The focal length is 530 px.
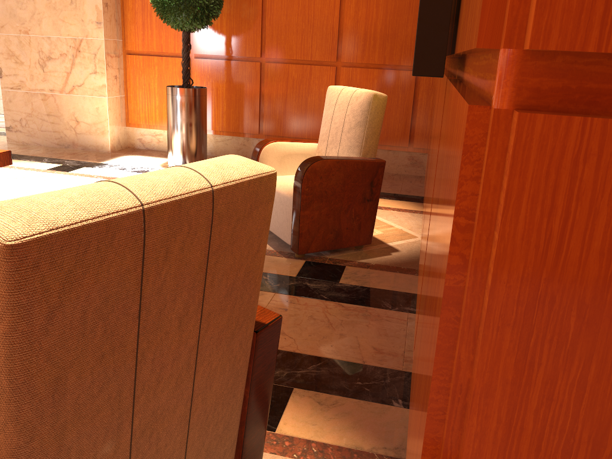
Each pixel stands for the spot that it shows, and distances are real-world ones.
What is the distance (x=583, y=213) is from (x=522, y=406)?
19cm

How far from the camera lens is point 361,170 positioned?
3.10 meters

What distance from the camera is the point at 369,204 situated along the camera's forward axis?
10.5ft

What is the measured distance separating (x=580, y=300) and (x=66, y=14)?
6.12 meters

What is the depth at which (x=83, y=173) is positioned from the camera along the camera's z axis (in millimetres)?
4870

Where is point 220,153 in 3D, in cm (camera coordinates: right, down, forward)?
(-96, -62, 593)

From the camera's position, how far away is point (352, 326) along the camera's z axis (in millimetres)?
2365

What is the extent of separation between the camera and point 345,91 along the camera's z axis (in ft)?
11.0

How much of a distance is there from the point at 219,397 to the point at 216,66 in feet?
16.3

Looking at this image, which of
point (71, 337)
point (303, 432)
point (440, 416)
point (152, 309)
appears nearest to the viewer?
point (440, 416)

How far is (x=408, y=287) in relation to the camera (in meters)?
2.80

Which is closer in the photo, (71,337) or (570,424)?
(570,424)

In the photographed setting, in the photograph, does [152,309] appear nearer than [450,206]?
No

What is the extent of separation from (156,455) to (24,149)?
5.64m

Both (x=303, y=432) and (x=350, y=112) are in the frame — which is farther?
(x=350, y=112)

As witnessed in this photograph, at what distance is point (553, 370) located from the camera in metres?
0.49

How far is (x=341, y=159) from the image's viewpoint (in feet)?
9.91

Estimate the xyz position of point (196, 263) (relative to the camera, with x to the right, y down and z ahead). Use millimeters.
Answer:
(-182, 92, 886)

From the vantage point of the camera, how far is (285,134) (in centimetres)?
566

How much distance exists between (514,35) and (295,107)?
521cm

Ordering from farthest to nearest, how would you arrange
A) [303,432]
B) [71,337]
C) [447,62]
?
1. [447,62]
2. [303,432]
3. [71,337]

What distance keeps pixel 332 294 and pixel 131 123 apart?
4.25 meters

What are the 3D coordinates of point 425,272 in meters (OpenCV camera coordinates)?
(0.27, 0.15, 1.21)
